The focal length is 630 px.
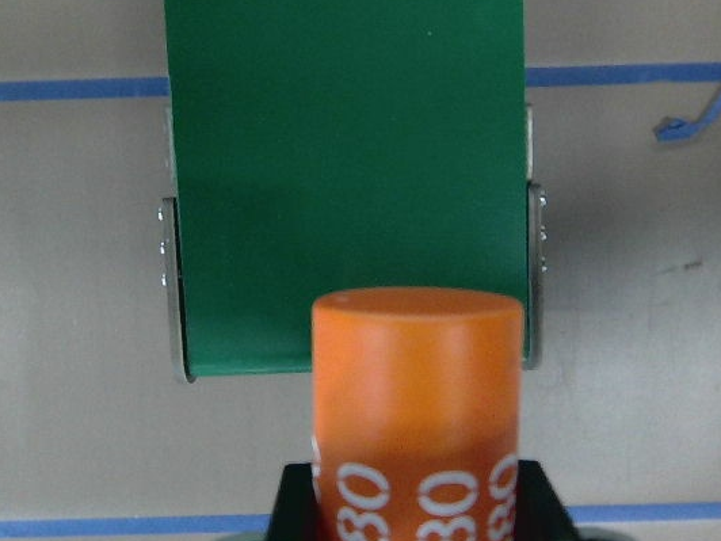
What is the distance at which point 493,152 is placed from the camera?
240 millimetres

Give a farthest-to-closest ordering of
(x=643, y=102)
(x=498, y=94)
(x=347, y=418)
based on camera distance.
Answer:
(x=643, y=102)
(x=498, y=94)
(x=347, y=418)

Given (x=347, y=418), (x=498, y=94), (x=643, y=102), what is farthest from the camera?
(x=643, y=102)

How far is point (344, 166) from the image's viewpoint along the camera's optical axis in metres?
0.241

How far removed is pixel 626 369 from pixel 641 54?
167 millimetres

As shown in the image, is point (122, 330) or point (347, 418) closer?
point (347, 418)

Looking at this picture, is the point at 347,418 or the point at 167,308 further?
the point at 167,308

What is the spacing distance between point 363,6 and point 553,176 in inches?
5.79

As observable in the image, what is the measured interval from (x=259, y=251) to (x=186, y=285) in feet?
0.103

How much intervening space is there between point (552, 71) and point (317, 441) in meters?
0.259

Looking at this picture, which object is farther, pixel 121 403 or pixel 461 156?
pixel 121 403

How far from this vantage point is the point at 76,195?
0.334 metres

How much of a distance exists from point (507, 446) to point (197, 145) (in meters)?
0.168

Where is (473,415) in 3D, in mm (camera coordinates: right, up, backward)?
(22, -29, -125)

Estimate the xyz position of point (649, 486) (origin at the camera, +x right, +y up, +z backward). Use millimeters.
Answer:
(160, -119, -346)

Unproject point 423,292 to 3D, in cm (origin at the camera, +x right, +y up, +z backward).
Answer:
(1.5, -0.5, -15.0)

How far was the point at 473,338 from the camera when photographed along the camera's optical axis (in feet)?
0.405

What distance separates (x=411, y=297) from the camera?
0.471 ft

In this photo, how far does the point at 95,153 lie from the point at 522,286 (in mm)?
231

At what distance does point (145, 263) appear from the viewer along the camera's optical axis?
0.337 m

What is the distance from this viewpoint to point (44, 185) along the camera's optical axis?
33.4cm

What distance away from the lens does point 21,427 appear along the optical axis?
13.63 inches

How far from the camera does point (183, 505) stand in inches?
13.75
